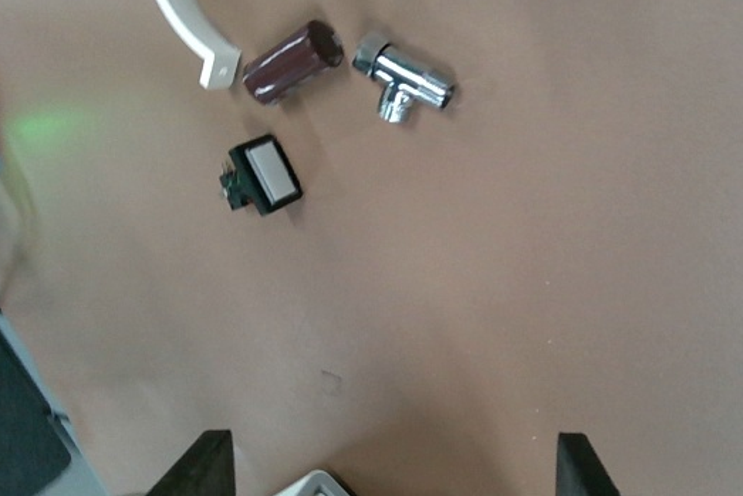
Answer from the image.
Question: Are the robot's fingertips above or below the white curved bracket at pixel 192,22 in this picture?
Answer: below

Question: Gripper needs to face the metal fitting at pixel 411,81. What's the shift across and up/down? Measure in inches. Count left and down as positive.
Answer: +0.0, -5.7

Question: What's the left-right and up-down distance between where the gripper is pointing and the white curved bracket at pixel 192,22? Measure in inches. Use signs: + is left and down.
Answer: +5.7, -7.8

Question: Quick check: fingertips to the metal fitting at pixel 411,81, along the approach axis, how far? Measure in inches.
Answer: 6.1

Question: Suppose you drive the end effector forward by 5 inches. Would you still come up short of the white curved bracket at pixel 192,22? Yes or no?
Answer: yes

